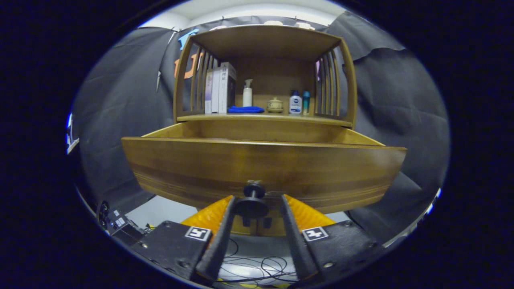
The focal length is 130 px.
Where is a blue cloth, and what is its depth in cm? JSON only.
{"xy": [245, 109], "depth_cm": 50.2}
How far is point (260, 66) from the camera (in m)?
0.554
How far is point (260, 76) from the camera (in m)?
0.575
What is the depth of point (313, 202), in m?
0.158
